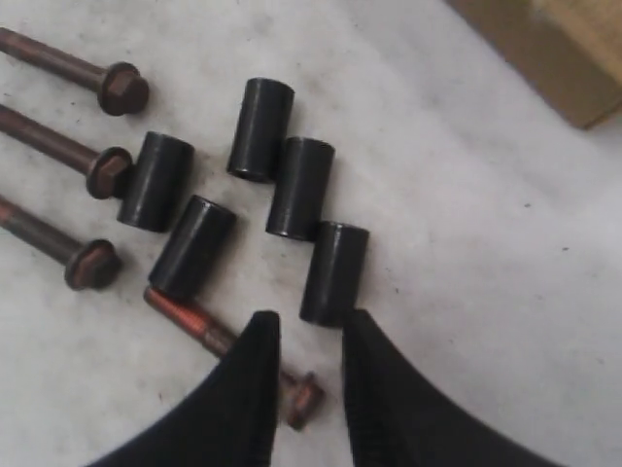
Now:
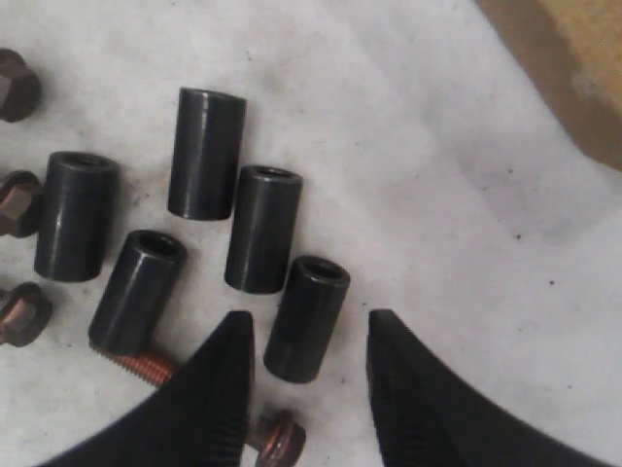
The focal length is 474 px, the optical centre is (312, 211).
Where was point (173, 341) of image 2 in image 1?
[218, 305]
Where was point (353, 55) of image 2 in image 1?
[375, 66]
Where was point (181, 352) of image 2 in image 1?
[224, 316]
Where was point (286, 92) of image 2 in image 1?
[324, 94]
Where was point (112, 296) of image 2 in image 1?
[174, 241]
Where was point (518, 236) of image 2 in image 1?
[527, 205]
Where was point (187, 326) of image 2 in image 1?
[230, 289]
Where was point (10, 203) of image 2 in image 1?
[110, 166]
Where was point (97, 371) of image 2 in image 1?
[148, 334]
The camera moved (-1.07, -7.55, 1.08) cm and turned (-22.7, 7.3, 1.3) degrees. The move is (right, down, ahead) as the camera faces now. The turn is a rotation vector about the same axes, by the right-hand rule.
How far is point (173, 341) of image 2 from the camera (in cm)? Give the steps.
In image 1: (218, 305)
Lens distortion: small
With the camera's turn undone = (218, 305) rotated by (22.7, -7.3, -1.3) degrees = (153, 117)
Parallax in y = 117 − 341 = -224 px
Pixels from centre = 117 − 211 = -94 px
Depth = (focal length × move down − pixels from centre × move ahead) / parallax = (474 × (-7.55) − (-94) × 1.08) / (-224) = (-3578.7 − (-101.52)) / (-224) = -3477.18 / (-224) = 15.5 cm
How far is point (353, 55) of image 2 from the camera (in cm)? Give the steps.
In image 1: (375, 66)
Lens distortion: small
With the camera's turn undone = (375, 66) rotated by (22.7, -7.3, -1.3) degrees = (315, -181)
Parallax in y = -181 − 55 = -236 px
Pixels from centre = -181 − 211 = -392 px
Depth = (focal length × move down − pixels from centre × move ahead) / parallax = (474 × (-7.55) − (-392) × 1.08) / (-236) = (-3578.7 − (-423.36)) / (-236) = -3155.34 / (-236) = 13.4 cm
